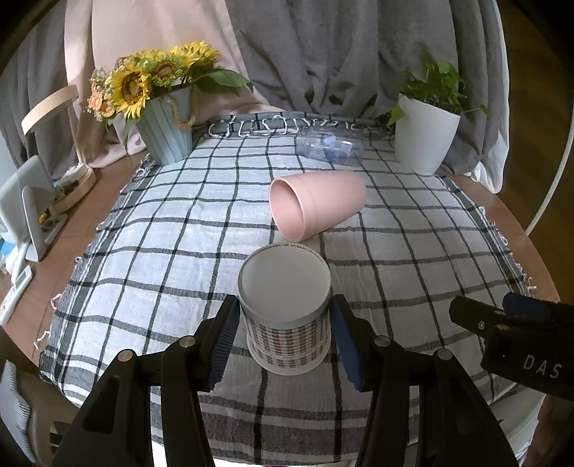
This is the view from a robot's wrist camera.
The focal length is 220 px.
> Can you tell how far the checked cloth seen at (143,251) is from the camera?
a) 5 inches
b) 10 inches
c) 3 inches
b
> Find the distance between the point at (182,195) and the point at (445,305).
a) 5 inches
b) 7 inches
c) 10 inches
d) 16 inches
d
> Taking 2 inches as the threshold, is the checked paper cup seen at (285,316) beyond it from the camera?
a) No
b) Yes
b
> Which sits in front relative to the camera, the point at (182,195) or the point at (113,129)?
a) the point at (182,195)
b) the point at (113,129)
a
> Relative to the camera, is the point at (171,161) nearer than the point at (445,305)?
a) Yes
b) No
b
